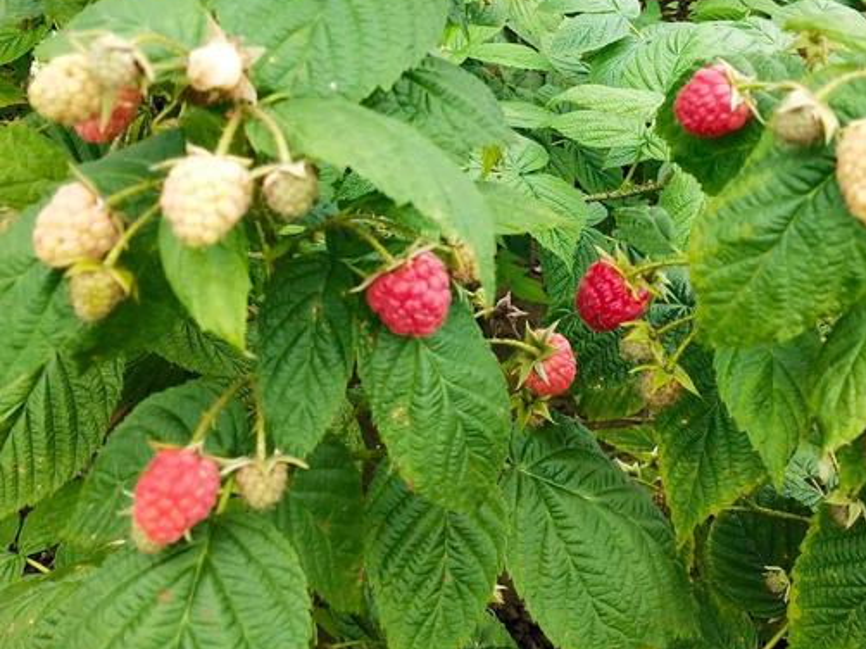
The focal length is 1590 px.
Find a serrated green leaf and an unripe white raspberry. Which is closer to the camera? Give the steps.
Serrated green leaf: at (590, 549), depth ≈ 43.9 cm
Unripe white raspberry: at (206, 197), depth ≈ 27.3 cm
Comparison: 27.3 < 43.9
Closer: unripe white raspberry
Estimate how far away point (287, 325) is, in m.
0.335
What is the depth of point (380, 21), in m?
0.328
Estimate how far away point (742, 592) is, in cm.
48.2
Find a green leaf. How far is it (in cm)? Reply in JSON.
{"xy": [811, 232], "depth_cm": 32.3}
